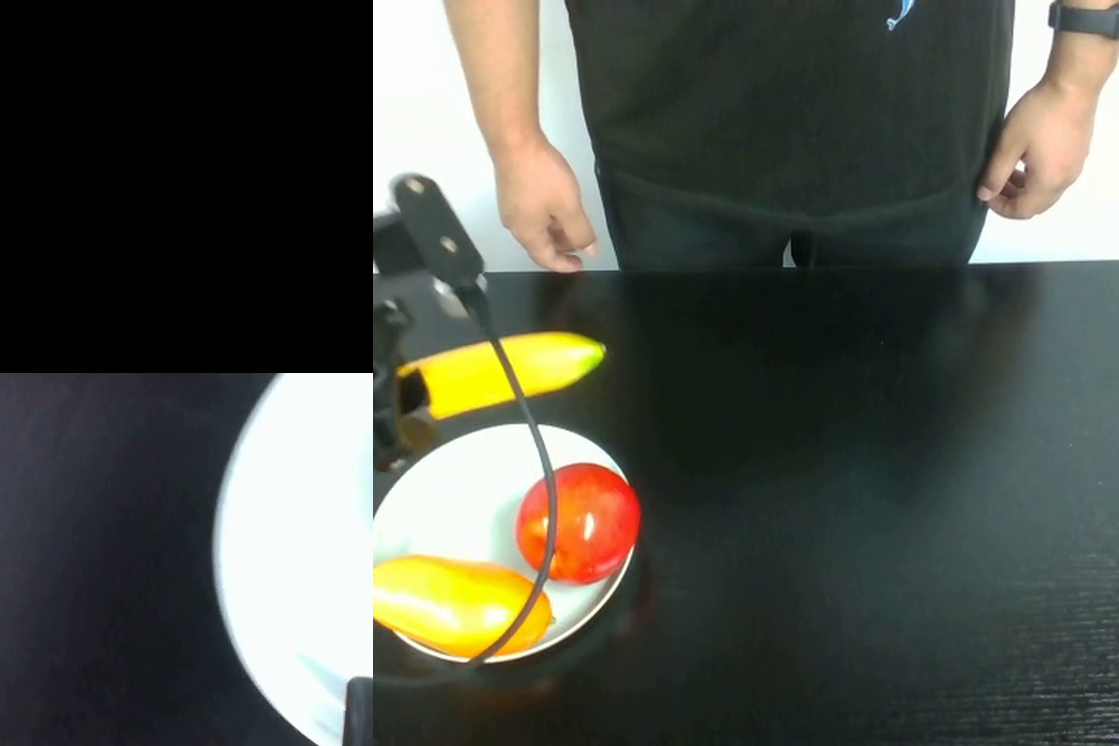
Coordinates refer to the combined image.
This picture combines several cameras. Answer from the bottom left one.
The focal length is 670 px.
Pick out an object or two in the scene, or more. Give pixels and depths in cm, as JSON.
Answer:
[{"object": "plate", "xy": [333, 542], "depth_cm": 25.5}]

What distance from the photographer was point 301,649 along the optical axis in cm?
26.2

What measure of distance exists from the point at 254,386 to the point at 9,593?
132 millimetres

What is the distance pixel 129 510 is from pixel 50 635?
2.52 inches

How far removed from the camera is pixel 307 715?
25.7 centimetres

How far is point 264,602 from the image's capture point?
26.0 cm

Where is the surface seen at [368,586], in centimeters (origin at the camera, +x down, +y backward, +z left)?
(1.0, -25.5, -7.0)

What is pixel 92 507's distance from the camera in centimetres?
27.5

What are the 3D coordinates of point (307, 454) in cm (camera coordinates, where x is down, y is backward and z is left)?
(-3.9, -25.0, -4.5)

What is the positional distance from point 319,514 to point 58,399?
0.362 feet

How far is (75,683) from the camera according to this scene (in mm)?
288

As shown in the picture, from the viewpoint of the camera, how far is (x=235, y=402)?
0.839 feet

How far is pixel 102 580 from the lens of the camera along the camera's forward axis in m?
0.278

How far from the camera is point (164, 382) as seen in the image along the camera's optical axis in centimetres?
26.1
